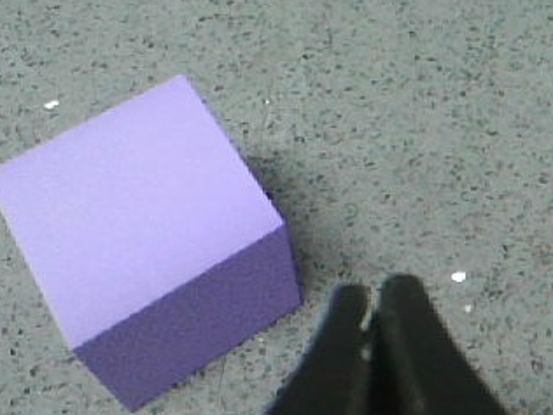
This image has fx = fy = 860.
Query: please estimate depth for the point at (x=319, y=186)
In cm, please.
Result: 30.4 cm.
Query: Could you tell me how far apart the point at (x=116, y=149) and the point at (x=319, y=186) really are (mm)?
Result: 82 mm.
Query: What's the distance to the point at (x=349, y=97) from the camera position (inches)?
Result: 12.5 in.
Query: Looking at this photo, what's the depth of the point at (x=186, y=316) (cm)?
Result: 24.4 cm.
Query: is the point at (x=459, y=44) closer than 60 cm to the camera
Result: Yes.
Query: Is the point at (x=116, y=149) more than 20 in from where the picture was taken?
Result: No.
